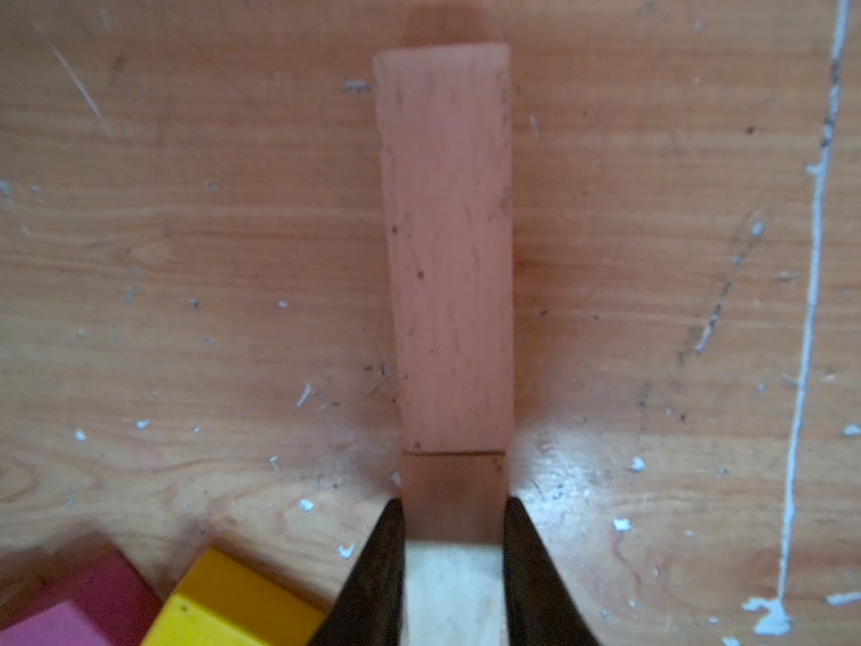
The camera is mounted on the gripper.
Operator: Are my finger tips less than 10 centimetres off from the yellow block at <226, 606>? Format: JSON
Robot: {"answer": true}
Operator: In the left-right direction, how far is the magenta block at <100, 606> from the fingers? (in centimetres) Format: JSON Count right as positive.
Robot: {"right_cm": -9.7}
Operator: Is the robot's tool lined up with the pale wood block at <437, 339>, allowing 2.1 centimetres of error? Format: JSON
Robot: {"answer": false}
